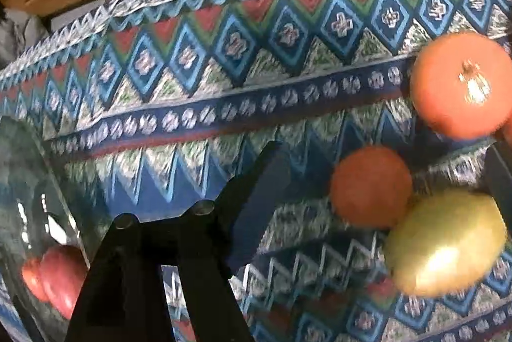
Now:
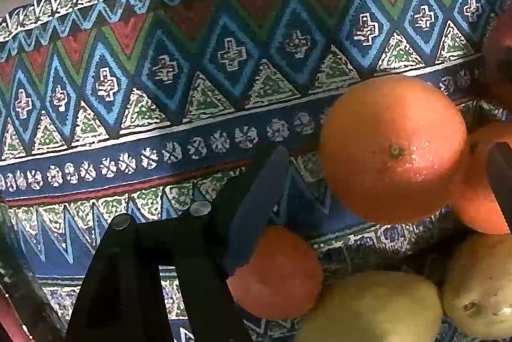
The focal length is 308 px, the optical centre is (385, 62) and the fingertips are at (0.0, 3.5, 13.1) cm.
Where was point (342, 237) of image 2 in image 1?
[422, 169]
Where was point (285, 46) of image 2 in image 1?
[381, 19]
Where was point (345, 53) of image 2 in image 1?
[424, 26]
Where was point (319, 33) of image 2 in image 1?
[405, 11]
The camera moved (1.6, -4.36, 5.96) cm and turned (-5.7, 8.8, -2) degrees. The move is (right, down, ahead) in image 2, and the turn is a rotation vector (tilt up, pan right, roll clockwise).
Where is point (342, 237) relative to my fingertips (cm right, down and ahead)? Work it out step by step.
Match in image 1: (422, 169)
Lens distortion: too large to triangulate
Depth by eye ≈ 14.9 cm
Right of the camera ≈ -2.4 cm
Down from the camera ≈ 9.6 cm
Offset = (right, down, depth) - fingertips = (-2.4, 9.6, 14.9) - (0.0, 3.5, 13.1) = (-2.4, 6.1, 1.8) cm
Between the fingers? no
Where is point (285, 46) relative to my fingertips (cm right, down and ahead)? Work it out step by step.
Match in image 1: (381, 19)
Lens distortion: small
Corrected for the turn = (381, 19) rotated by (5.7, -8.8, 2) degrees = (335, -15)
Parallax in y = -15 - 46 = -61 px
Pixels from centre = -15 - 62 = -77 px
Depth = (focal length × move down - pixels from centre × move ahead) / parallax = (308 × (-4.36) - (-77) × 5.96) / (-61) = (-1342.88 - (-458.92)) / (-61) = -883.96 / (-61) = 14.5 cm
Right of the camera ≈ -4.9 cm
Down from the camera ≈ -0.8 cm
Offset = (right, down, depth) - fingertips = (-4.9, -0.8, 14.5) - (0.0, 3.5, 13.1) = (-4.9, -4.3, 1.4) cm
Between the fingers? no
